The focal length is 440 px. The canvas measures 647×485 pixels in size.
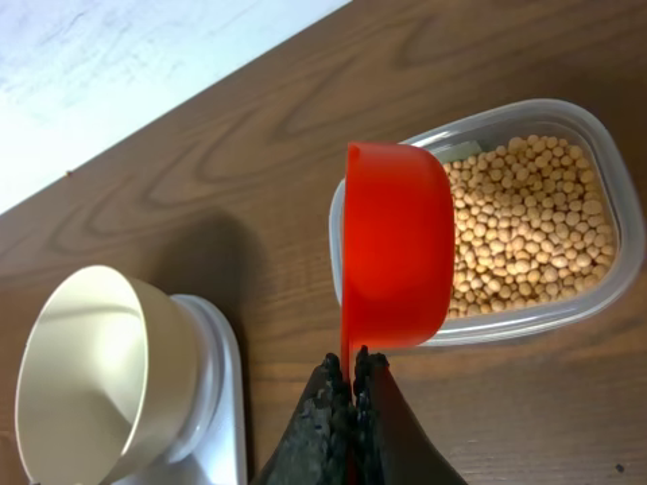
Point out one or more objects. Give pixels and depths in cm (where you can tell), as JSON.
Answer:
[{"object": "red scoop", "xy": [396, 243]}, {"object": "pale wall", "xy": [73, 81], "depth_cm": 47.1}]

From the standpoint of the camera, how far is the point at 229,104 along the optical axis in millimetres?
473

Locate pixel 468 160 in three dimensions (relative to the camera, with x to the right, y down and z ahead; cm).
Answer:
(8.6, -4.8, 25.6)

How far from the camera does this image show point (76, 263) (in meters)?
0.56

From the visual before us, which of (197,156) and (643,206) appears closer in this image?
(643,206)

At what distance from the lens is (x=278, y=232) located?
393 mm

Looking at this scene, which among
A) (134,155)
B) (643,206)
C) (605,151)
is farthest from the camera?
(134,155)

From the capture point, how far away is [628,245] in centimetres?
19.1

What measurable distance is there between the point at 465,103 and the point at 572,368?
7.77 inches

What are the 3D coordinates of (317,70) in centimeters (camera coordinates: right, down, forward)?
(-0.5, -16.3, 41.5)

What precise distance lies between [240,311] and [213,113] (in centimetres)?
22.7

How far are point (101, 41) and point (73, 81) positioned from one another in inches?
2.83

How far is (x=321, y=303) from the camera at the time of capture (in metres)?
0.35

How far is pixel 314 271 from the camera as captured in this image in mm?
362

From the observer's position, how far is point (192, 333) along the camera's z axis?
13.84 inches

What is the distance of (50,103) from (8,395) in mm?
377

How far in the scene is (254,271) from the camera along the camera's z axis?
0.40 m

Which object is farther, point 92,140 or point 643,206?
point 92,140
